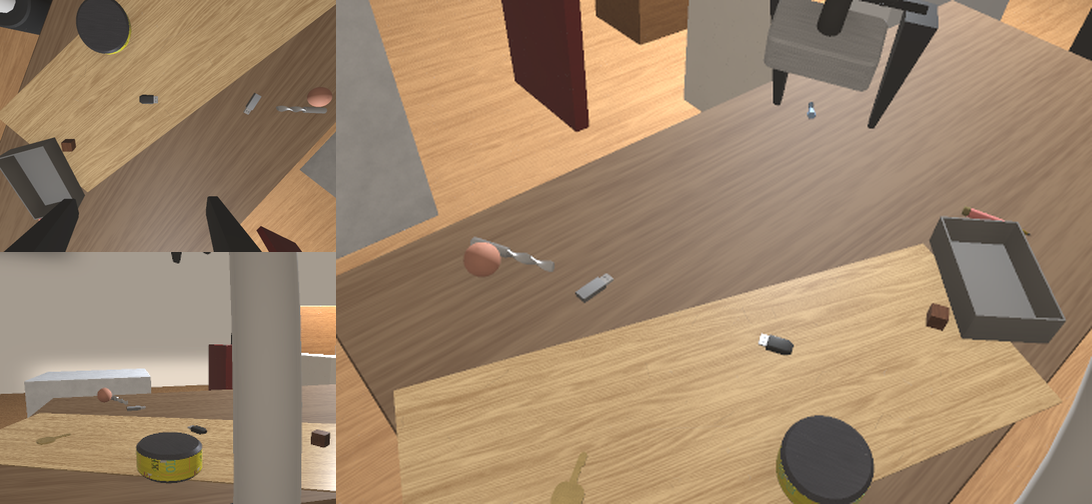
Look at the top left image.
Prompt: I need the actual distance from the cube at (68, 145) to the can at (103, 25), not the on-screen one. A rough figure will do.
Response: ~240 mm

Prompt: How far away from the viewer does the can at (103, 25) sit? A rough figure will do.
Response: ~298 mm

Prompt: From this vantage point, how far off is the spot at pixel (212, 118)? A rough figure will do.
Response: ~401 mm

